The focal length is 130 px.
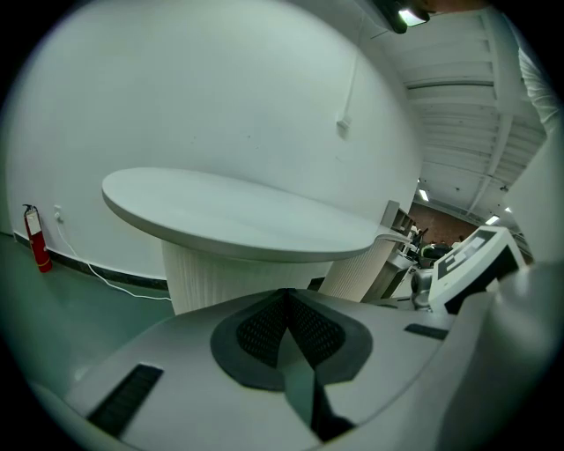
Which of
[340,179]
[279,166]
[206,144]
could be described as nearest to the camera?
[206,144]

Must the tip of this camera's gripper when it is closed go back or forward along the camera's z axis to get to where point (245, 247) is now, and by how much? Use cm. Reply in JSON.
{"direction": "back", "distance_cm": 4.4}

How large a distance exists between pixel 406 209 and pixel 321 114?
1939 mm

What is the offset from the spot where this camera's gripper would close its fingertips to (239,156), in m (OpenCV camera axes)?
(-0.219, -0.387, 0.470)

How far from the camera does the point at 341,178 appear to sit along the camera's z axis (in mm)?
864

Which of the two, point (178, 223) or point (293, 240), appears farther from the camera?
point (293, 240)

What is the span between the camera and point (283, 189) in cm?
73.4

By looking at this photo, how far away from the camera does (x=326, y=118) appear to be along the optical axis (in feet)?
2.159

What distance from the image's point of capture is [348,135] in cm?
75.6

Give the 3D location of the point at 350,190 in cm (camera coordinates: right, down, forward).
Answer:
(51.4, -26.8, 93.9)

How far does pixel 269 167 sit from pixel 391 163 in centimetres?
127.8

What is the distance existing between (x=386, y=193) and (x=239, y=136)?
144.0 centimetres

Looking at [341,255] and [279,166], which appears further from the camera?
[279,166]

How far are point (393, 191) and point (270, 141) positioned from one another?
57.19 inches

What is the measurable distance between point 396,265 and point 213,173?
170.1 centimetres

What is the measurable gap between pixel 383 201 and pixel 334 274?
1027mm

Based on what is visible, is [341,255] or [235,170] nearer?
[341,255]

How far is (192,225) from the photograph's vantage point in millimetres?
66

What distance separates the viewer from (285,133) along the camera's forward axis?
61.8 cm

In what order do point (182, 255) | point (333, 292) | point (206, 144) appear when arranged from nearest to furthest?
point (182, 255) → point (206, 144) → point (333, 292)

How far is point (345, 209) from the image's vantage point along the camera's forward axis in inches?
38.99

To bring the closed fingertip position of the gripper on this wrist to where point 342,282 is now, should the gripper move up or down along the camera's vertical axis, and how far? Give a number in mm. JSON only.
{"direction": "down", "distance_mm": 283}

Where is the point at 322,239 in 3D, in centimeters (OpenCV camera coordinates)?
(3.6, 1.2, 11.6)

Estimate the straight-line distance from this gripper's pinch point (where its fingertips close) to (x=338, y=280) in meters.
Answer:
0.753

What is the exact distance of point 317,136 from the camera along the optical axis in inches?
27.02

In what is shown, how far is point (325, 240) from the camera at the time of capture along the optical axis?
112mm

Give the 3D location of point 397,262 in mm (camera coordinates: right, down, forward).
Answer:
(1265, 407, 1188)
